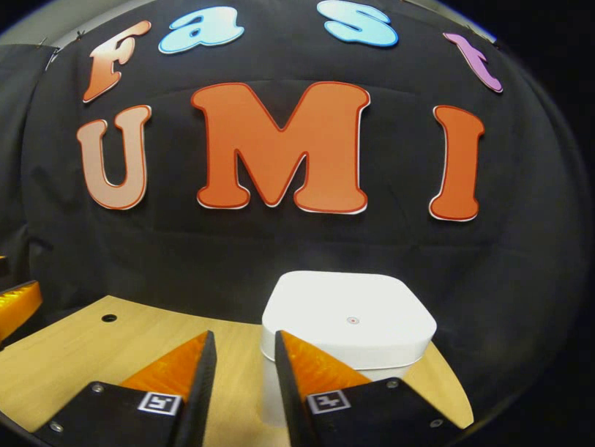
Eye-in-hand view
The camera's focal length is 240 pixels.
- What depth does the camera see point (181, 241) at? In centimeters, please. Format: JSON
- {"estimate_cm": 50.1}
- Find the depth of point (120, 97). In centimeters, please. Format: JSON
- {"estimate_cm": 36.5}
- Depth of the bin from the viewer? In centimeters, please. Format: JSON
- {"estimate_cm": 22.6}
